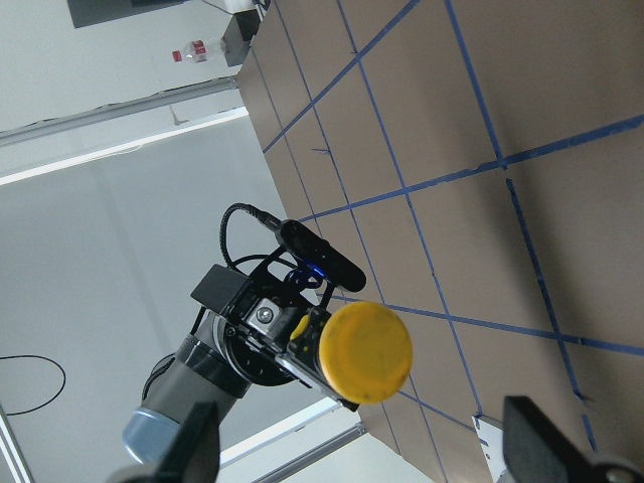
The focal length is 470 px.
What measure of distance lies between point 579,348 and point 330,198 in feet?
2.158

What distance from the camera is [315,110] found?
1017 millimetres

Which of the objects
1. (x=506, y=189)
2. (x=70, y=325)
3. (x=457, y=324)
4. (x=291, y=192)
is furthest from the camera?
(x=70, y=325)

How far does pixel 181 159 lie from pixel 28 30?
68.5cm

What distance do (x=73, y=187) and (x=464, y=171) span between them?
1.279m

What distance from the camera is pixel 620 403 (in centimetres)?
55.2

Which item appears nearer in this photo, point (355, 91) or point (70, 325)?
point (355, 91)

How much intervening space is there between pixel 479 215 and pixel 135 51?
4.931 feet

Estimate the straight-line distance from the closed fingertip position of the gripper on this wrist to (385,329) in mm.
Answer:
111

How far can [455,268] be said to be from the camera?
2.491 feet

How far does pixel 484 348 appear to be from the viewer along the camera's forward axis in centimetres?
76.4

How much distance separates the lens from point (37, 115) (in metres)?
1.570

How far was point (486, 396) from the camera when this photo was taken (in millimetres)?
811

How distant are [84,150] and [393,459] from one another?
4.676ft

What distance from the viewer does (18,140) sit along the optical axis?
1.401 m

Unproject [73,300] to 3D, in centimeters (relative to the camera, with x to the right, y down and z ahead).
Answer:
(-78.2, 18.4, 146.2)

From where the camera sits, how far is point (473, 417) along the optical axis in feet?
2.852

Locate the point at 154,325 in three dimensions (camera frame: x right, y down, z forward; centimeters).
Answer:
(-55.4, 27.4, 152.9)

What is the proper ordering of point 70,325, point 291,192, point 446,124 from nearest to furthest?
point 446,124, point 291,192, point 70,325

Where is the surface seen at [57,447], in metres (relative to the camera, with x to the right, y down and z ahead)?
(-0.822, 0.635, 1.436)

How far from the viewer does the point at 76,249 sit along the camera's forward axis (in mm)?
1470

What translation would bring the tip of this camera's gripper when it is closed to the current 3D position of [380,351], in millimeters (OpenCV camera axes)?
(20, 4, 103)

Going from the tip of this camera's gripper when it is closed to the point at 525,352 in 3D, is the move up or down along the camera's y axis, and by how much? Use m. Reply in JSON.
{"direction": "down", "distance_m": 0.103}

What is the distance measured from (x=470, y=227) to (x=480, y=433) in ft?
1.368

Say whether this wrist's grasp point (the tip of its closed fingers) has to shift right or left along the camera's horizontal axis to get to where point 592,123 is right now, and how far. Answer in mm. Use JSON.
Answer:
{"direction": "right", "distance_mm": 254}

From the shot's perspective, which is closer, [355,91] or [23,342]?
[355,91]

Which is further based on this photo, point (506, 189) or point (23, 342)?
point (23, 342)
